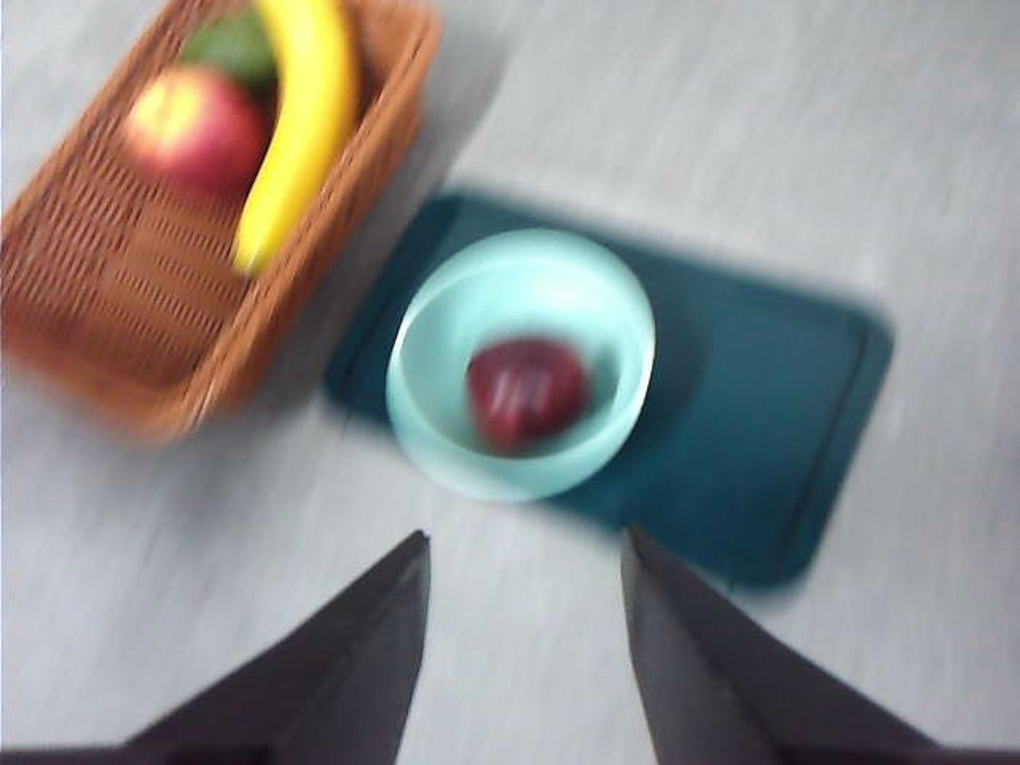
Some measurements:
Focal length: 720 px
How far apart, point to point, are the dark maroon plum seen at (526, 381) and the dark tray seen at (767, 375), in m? 0.125 meters.
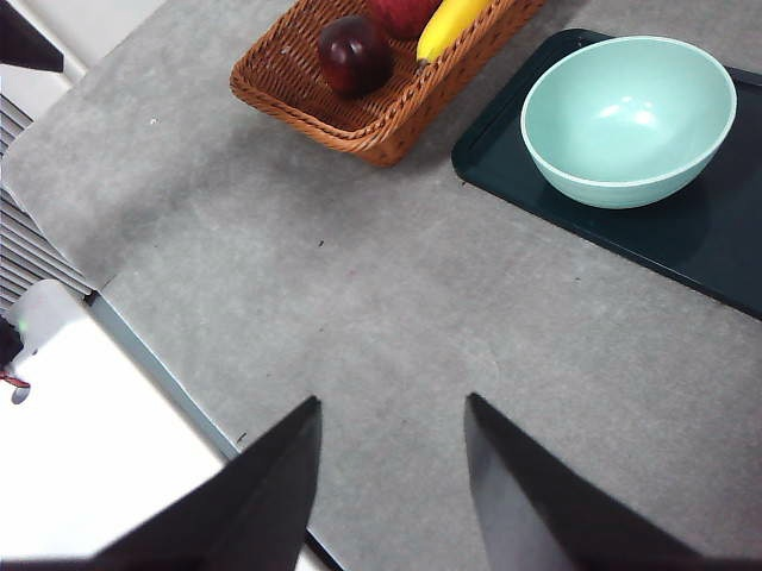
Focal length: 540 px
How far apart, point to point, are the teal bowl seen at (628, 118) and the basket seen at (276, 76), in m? 0.303 meters.
